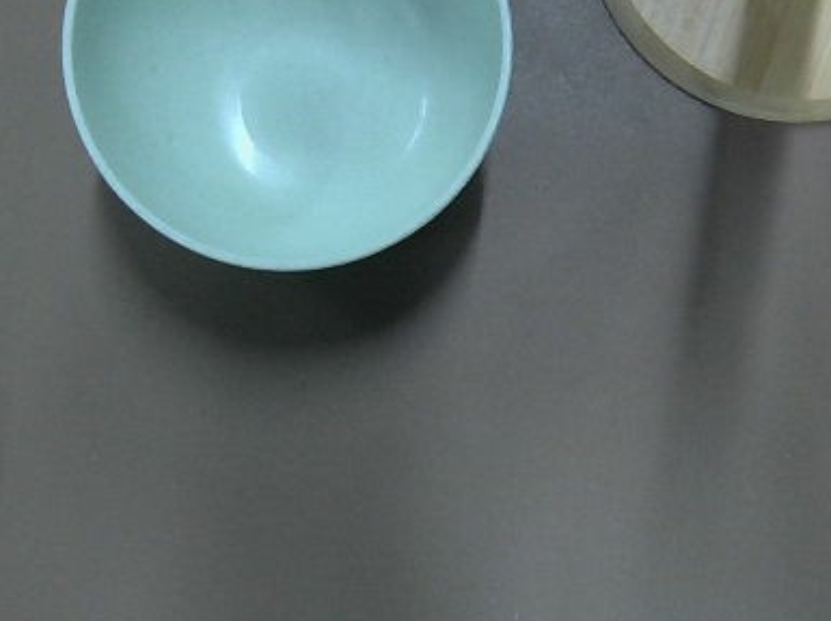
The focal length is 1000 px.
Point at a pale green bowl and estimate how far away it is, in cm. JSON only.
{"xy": [290, 26], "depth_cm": 34.3}
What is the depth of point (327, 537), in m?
0.351
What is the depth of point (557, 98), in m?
0.352
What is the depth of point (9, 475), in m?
0.352
